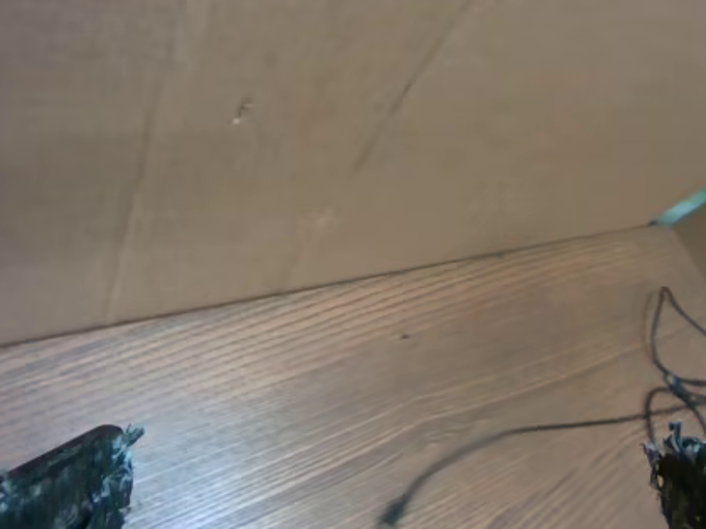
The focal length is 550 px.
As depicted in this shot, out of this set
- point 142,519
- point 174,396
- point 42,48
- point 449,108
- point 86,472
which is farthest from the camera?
point 174,396

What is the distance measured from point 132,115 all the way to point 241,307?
0.253 m

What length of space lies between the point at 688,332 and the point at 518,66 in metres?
0.620

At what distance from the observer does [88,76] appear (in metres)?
0.238

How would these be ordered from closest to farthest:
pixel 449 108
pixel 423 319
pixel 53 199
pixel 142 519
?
1. pixel 53 199
2. pixel 449 108
3. pixel 142 519
4. pixel 423 319

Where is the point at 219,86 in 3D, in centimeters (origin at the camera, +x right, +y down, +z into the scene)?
(-6.3, -8.5, 27.0)

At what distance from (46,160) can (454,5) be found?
0.698 feet

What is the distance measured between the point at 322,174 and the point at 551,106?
0.183 meters

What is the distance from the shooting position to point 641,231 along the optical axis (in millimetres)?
855

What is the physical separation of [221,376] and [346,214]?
16.6 cm

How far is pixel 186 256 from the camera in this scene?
0.397 metres

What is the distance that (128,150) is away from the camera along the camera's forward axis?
286 millimetres

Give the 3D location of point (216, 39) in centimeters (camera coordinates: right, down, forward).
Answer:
(-5.9, -9.8, 24.5)

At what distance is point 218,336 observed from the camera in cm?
47.2

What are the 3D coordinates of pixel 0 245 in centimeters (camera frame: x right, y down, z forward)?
(-18.9, -1.0, 31.2)

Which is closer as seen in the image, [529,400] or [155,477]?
[155,477]

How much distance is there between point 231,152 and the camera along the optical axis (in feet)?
1.038

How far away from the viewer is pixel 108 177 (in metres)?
0.297

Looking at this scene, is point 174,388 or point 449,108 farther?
point 174,388

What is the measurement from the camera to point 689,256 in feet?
2.892

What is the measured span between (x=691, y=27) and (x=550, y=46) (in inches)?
5.20

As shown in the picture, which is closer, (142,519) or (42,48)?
(42,48)

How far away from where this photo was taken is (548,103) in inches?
15.69
